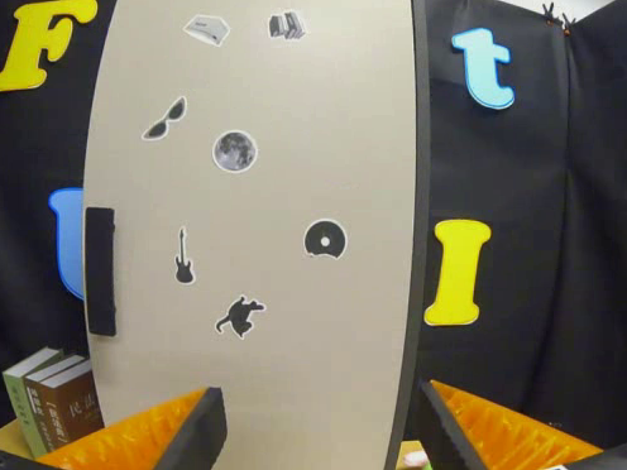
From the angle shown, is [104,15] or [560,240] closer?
[104,15]

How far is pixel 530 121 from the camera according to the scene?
1.00m

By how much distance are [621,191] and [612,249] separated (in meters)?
0.16

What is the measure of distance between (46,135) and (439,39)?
3.380 feet

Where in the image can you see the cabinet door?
(261, 351)

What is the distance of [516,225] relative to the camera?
3.343 feet

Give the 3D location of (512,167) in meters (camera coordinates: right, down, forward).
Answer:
(0.551, -0.205, 1.014)

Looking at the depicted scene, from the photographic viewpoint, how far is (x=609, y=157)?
823 mm

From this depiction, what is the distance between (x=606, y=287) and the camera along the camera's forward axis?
828 mm

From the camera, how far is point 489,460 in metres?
0.09

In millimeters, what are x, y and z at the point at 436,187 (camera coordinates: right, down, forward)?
(316, -135, 999)

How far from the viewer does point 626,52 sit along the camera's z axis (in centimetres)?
71.6

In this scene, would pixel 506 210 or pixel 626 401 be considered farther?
pixel 506 210

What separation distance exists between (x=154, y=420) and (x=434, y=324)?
98.9 centimetres

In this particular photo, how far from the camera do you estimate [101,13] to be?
0.71 m

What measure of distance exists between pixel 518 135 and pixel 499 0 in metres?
0.61

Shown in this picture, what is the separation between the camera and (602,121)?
0.84 meters
